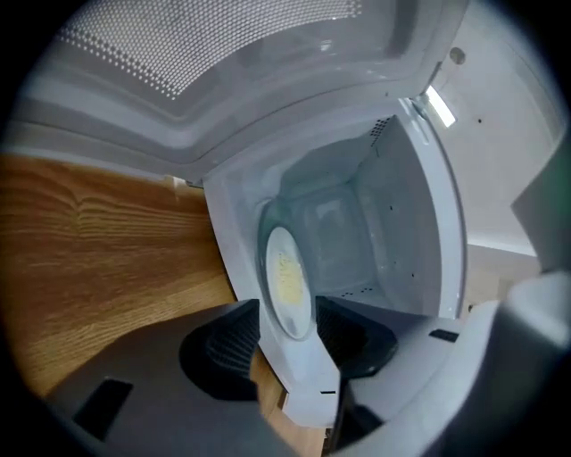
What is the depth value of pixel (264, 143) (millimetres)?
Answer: ~103 mm.
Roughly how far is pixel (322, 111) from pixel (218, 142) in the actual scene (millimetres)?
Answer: ~82 mm.
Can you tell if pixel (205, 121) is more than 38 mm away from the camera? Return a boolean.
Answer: True
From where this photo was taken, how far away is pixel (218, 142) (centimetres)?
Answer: ~8.5 cm.
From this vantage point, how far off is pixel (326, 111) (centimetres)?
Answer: ~7.9 cm.
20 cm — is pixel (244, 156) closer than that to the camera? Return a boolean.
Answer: True
